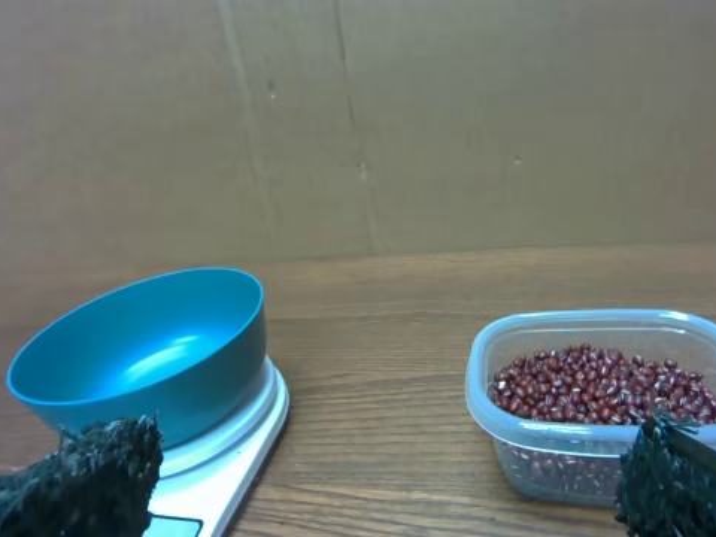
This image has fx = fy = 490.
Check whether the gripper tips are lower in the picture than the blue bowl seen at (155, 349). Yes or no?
Yes
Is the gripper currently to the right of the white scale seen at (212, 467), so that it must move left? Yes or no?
Yes
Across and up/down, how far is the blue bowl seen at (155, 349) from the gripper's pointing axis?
Left 0.208 meters, down 0.163 meters
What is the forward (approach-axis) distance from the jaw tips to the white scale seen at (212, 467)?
0.160 meters
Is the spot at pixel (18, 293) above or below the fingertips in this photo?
Above
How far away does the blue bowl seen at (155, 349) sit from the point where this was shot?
0.408 meters
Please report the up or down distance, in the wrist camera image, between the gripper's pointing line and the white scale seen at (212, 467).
Down 0.180 meters
